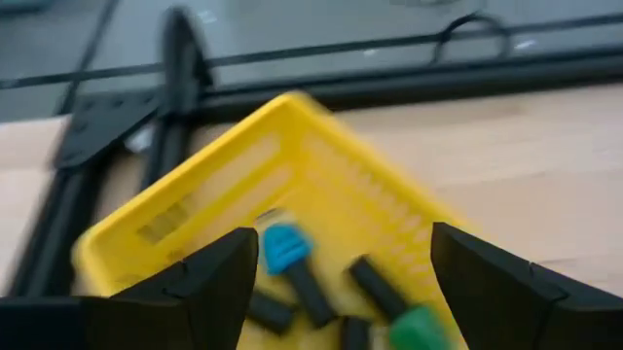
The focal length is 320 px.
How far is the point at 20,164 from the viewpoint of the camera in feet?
0.72

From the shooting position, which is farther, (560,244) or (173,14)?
(173,14)

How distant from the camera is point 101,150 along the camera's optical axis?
191mm

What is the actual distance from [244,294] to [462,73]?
197mm

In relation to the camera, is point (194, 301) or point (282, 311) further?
point (282, 311)

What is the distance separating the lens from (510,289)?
0.224ft

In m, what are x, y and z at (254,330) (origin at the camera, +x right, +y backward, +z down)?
(-0.029, -0.153, 0.074)

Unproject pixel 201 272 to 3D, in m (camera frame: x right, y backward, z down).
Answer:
(-0.025, -0.069, 0.021)

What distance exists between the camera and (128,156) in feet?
0.70

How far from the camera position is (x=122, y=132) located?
7.70 inches

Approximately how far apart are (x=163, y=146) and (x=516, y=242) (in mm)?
210

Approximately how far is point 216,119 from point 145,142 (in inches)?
1.86

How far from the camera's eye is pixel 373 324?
0.15 metres

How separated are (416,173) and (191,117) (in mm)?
148

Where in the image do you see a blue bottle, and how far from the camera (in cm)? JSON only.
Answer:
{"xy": [290, 255], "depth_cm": 15.5}

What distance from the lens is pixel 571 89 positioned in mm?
216

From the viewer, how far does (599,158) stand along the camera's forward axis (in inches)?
7.40

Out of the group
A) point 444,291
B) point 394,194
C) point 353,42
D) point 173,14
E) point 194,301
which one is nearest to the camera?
point 194,301
